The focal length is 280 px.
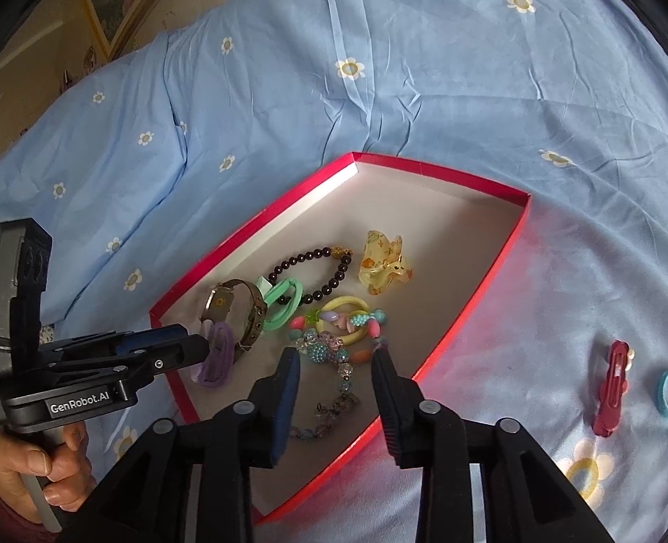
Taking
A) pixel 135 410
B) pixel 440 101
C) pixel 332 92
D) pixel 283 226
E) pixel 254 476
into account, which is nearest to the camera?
pixel 254 476

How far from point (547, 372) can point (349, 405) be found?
4.52 inches

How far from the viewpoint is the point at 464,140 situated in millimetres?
285

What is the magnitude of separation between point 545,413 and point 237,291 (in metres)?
0.229

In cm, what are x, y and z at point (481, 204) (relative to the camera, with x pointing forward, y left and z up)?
(21.1, -12.8, 5.9)

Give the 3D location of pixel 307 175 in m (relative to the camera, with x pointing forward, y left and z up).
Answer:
(0.387, 0.038, 0.142)

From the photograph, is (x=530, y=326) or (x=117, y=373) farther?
(x=530, y=326)

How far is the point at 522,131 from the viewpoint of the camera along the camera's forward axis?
256 millimetres

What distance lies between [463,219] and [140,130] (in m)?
0.843

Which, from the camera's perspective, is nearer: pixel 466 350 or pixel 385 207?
pixel 466 350

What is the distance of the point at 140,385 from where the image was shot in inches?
4.09

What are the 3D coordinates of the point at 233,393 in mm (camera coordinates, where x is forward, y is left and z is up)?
(166, 69, -83)

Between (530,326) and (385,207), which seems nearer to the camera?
(530,326)

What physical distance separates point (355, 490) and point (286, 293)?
147 millimetres

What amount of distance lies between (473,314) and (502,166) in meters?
0.176

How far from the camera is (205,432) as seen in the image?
6.7cm

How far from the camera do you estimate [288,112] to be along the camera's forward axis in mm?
436

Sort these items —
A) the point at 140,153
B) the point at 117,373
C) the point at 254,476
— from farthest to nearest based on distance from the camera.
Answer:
the point at 140,153
the point at 254,476
the point at 117,373

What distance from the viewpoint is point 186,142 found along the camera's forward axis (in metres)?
0.628

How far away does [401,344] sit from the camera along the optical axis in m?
0.156

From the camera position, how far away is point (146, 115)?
1.875 ft

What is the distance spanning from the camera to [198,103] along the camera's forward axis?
21.60 inches

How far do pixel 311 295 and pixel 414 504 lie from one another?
157 mm
